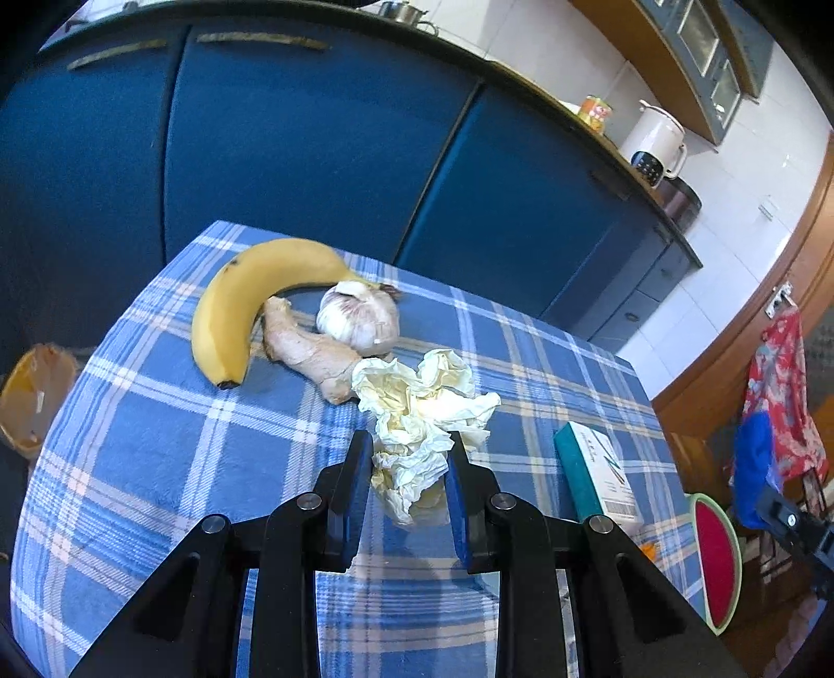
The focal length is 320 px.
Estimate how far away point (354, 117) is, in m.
0.315
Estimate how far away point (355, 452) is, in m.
0.102
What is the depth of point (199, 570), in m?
0.047
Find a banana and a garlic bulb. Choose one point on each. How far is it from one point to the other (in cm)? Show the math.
Banana: pixel (265, 269), depth: about 18.6 cm
Garlic bulb: pixel (360, 316), depth: about 19.1 cm
Offset across the image: about 7.1 cm
Depth offset = 19.1 - 18.6 = 0.5 cm
Total distance = sqrt(offset across the image^2 + depth offset^2) = sqrt(7.1^2 + 0.5^2) = 7.1 cm
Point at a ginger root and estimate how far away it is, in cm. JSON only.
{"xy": [322, 359], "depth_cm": 17.2}
